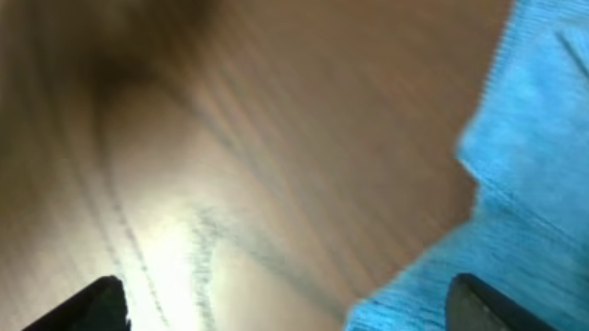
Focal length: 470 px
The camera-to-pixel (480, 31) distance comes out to 21.8 centimetres.
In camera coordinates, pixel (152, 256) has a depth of 24.1 centimetres.
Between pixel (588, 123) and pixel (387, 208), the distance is 8.9 centimetres.
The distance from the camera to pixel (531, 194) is 19.1 centimetres.
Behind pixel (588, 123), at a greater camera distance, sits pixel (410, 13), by 3.5 centimetres.
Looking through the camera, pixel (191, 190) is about 24.0 centimetres away.
